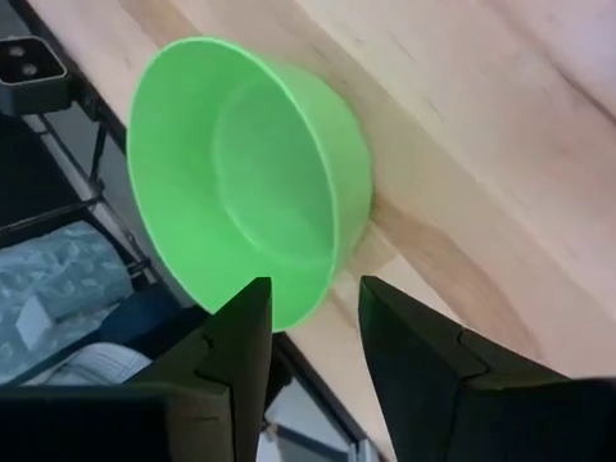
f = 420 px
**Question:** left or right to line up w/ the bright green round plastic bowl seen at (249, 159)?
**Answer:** Left, as far as I can tell.

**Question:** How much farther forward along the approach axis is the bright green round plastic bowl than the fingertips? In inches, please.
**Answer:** Around 4.5 in to go.

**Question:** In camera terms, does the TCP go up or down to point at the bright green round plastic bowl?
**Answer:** Head up to aim at the bright green round plastic bowl.

